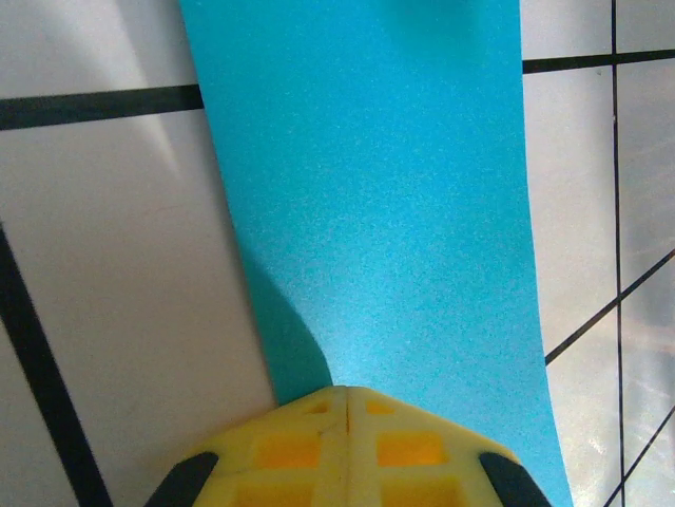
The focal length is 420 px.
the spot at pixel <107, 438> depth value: 0.067 metres
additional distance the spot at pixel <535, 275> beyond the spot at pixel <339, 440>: 0.071 metres
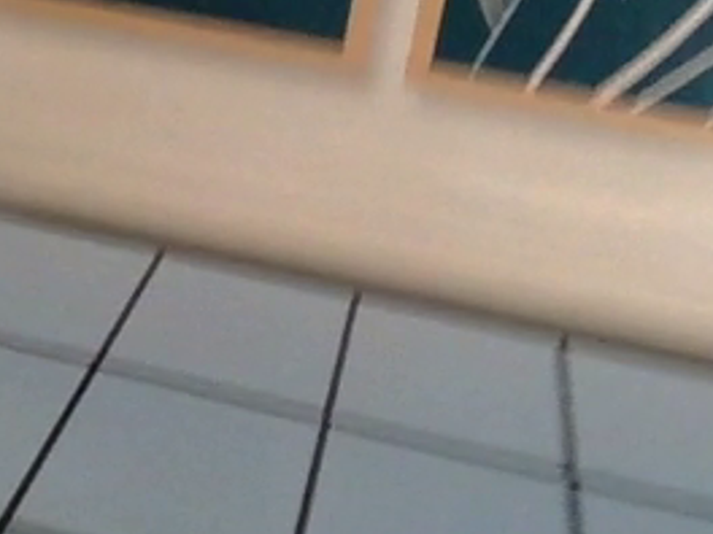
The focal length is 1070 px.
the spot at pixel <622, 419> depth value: 0.485 metres
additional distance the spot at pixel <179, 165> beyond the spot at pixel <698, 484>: 0.080 metres
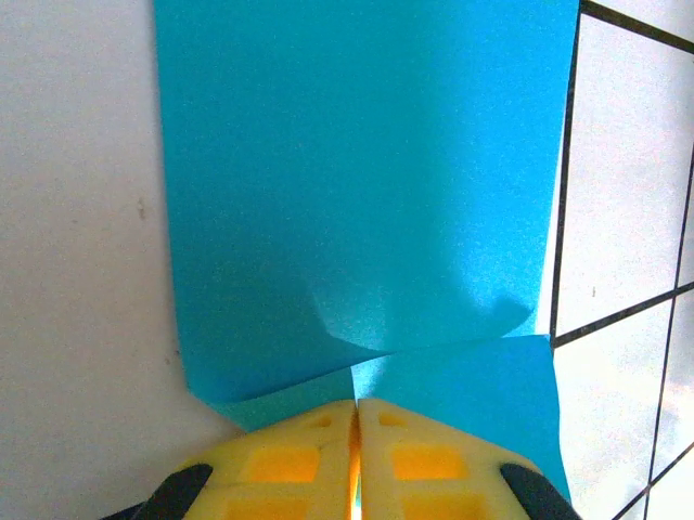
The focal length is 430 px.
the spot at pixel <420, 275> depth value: 0.098 metres
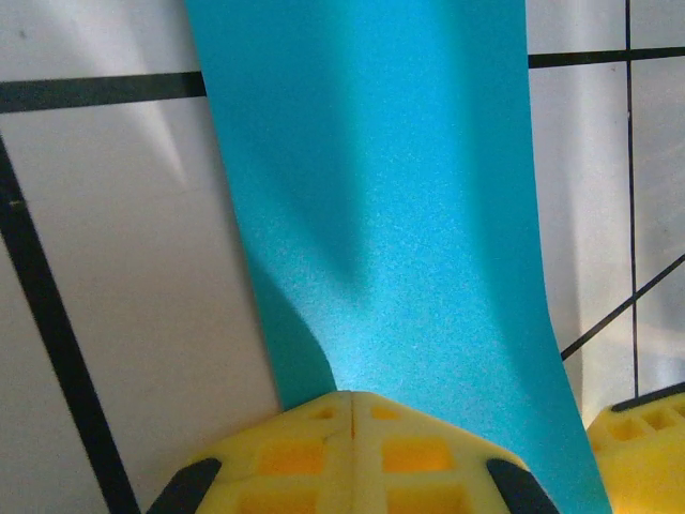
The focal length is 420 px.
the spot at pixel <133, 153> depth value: 0.066 metres
